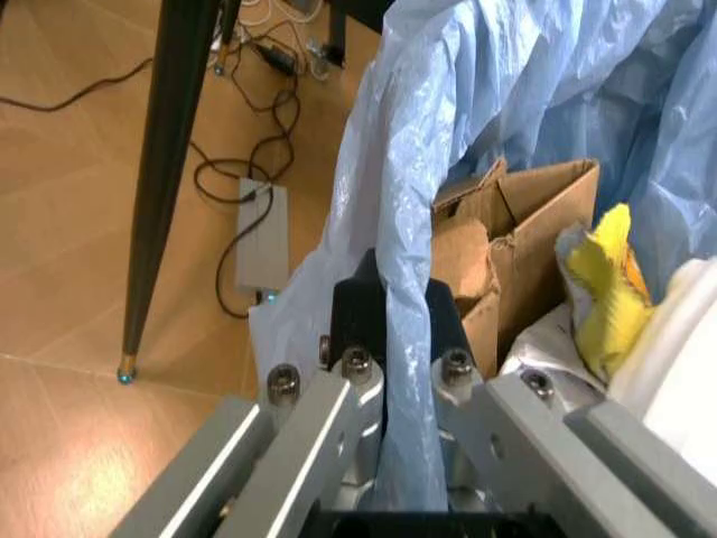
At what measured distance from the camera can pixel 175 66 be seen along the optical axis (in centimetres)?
34.7

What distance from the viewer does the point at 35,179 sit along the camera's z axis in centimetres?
80.5

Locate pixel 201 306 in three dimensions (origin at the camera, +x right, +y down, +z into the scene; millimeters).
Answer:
(-370, 61, 867)

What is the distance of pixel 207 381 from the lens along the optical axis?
816mm

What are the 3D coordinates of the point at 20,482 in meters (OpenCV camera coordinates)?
(-0.579, 0.272, 0.622)

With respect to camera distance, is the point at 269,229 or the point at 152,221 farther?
the point at 269,229

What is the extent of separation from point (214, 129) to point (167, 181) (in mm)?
712

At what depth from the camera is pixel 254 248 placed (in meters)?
0.943

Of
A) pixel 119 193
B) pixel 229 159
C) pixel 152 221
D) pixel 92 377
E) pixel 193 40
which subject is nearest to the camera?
pixel 193 40

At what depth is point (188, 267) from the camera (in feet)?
2.912

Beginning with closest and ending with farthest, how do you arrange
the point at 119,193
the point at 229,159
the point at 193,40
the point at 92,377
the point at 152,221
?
the point at 193,40 → the point at 152,221 → the point at 92,377 → the point at 119,193 → the point at 229,159

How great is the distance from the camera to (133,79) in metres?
1.015

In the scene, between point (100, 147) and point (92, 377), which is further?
point (100, 147)

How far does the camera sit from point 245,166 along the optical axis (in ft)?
3.517

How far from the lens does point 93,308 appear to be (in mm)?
764

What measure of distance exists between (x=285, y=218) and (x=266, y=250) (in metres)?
0.103

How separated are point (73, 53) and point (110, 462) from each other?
822 millimetres

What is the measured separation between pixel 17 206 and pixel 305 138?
0.756m

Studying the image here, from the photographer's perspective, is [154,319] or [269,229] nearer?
[154,319]

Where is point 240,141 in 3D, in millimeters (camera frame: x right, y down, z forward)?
(-349, -299, 1098)

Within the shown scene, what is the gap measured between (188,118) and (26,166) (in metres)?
0.707

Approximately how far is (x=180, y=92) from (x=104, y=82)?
2.726ft

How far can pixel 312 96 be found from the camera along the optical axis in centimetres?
131.4
